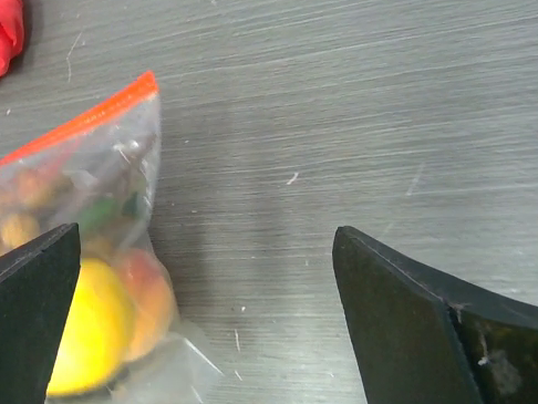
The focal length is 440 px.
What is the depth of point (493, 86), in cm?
32.0
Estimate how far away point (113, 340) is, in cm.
24.0
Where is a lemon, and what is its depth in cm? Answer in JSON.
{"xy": [97, 335], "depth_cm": 23.4}
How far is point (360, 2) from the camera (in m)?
0.366
